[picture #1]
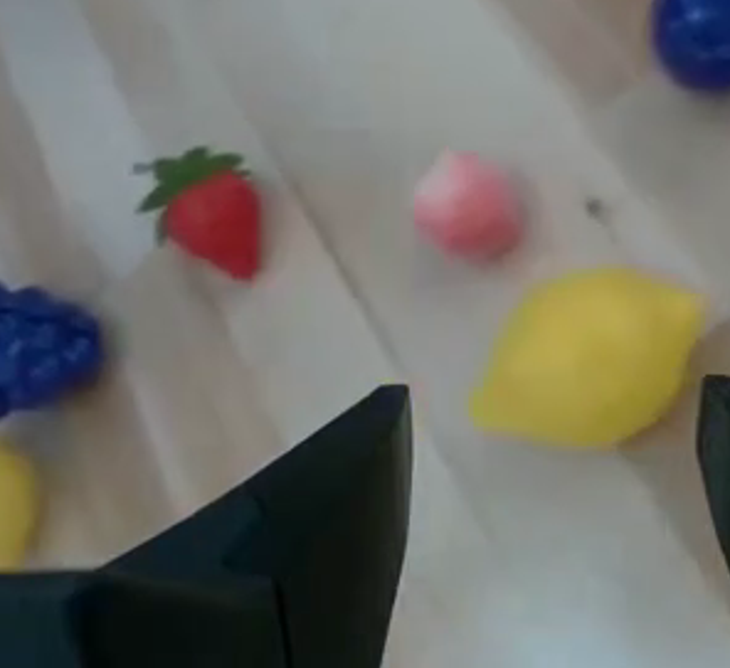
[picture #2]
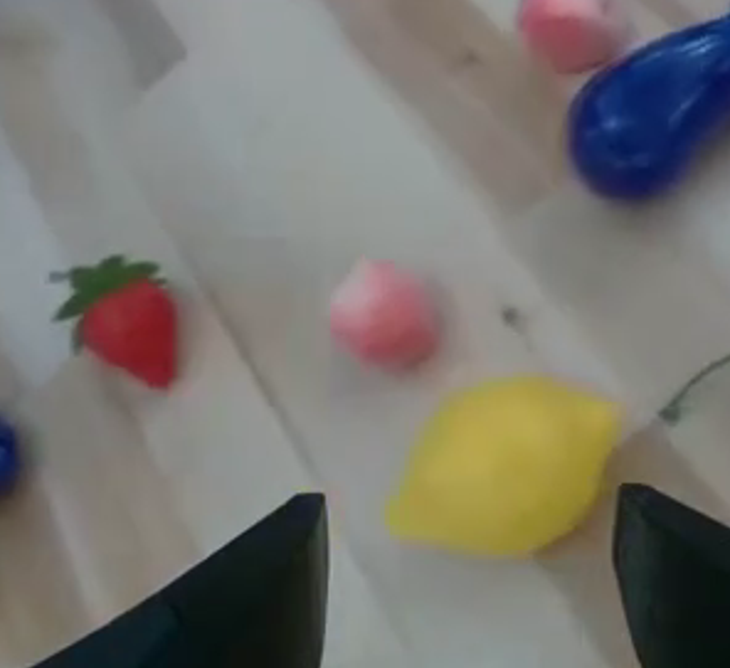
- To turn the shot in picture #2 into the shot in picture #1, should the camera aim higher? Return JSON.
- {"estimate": "no"}
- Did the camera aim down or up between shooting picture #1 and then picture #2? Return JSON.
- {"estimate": "up"}
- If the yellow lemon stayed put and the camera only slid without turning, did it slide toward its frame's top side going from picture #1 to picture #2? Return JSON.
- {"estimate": "yes"}
